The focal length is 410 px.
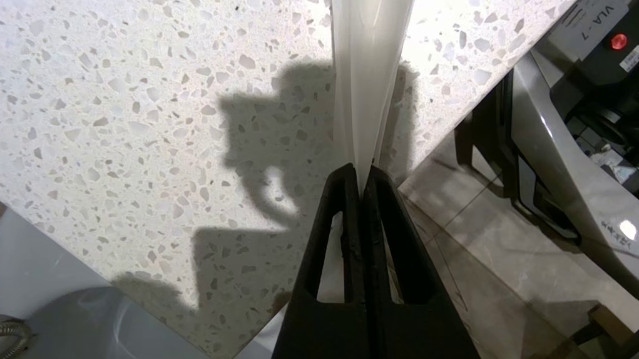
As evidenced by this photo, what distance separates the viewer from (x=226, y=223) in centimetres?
15.6

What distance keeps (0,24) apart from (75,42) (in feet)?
0.09

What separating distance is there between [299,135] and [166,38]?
0.06 meters

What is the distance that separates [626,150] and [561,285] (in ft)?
1.46

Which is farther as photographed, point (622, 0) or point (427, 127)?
point (622, 0)

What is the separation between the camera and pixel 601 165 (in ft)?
2.78

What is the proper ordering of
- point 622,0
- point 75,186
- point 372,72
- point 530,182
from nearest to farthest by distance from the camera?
point 372,72
point 75,186
point 622,0
point 530,182

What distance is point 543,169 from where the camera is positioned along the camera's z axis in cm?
88.4

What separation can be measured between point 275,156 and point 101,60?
6.9 cm

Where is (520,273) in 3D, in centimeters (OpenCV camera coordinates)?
(56.4, 26.5, 112.3)

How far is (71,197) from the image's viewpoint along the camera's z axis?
0.521 feet

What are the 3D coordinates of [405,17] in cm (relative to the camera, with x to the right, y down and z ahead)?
(2.7, -5.1, 13.1)

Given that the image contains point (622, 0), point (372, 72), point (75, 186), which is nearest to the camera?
point (372, 72)

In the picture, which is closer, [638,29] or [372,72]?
[372,72]

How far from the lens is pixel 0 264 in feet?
1.51

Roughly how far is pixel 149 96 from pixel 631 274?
3.514 feet

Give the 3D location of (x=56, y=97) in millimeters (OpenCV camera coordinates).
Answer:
(-95, -29, 149)

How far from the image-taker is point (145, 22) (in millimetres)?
140

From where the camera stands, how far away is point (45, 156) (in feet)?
0.51

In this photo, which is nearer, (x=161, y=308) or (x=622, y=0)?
(x=161, y=308)

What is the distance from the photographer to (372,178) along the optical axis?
12.8 cm

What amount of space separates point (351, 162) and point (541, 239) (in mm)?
1146

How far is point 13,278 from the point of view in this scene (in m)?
0.47
